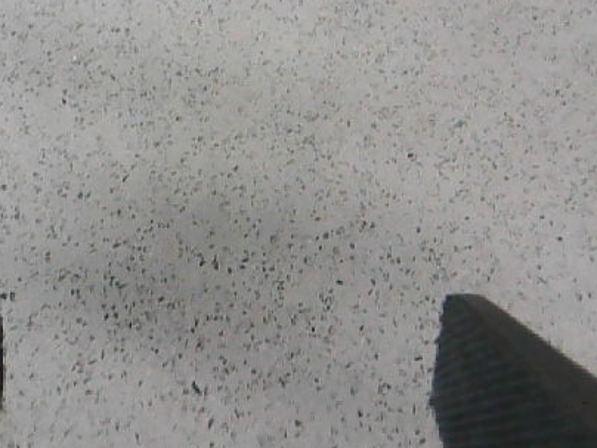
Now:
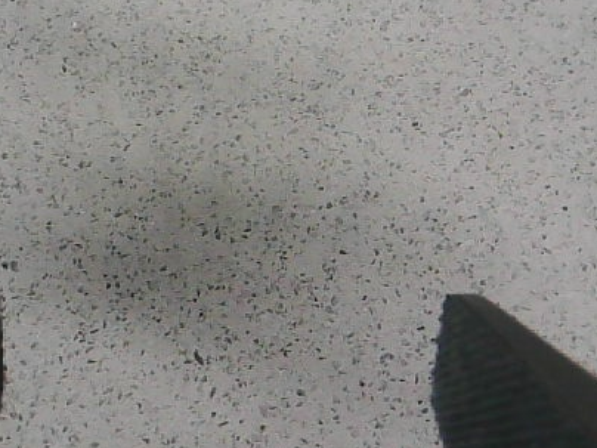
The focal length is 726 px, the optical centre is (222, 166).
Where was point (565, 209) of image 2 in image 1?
[560, 239]
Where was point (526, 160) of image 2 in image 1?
[521, 191]
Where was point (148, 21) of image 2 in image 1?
[147, 54]
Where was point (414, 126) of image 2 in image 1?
[410, 157]
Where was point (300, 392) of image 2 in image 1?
[298, 423]
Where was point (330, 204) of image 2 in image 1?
[327, 234]
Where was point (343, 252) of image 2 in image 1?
[340, 282]
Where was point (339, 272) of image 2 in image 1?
[336, 302]
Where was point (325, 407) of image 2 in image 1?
[323, 437]
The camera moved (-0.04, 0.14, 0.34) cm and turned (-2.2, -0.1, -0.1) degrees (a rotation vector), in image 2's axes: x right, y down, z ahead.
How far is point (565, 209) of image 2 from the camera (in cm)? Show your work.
In image 1: (560, 239)
Lens distortion: small
Corrected for the turn = (560, 239) rotated by (2.2, 0.1, 0.1) degrees = (560, 212)
Parallax in x = 560 - 565 = -5 px, too small to triangulate
Estimated depth ≈ 30.6 cm
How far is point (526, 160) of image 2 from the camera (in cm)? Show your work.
In image 1: (521, 191)
Lens distortion: small
Corrected for the turn = (521, 191) rotated by (2.2, 0.1, 0.1) degrees = (522, 164)
Parallax in x = 522 - 526 = -4 px, too small to triangulate
Estimated depth ≈ 31.5 cm
